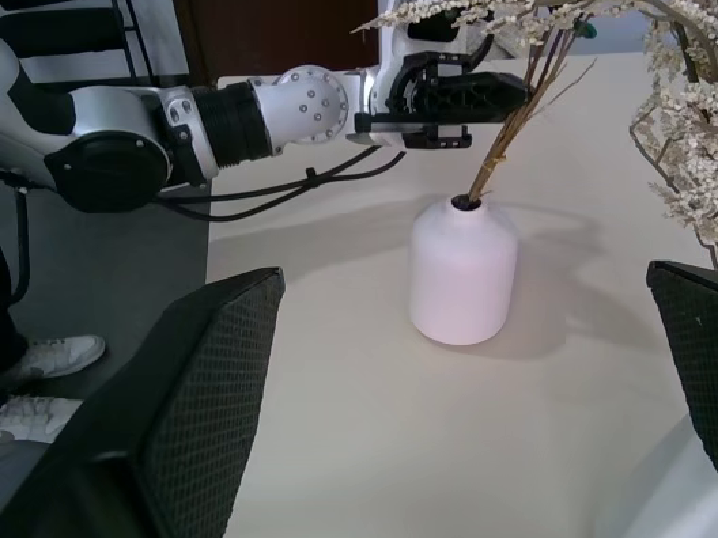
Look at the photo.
Would you mind estimating how wide the short vase is? Reply in plain English.
Answer:
To fit around the short vase, the fingers should spread 7.0 centimetres.
If you measured the short vase with a tape, what would you get along its longest side? Reply in plain English.
Answer:
Lengthwise, the short vase comes in at around 10.6 centimetres.
From this vantage point, how far off is the short vase? Reply in plain English.
Answer:
The short vase appears at a camera distance of 34.6 centimetres.
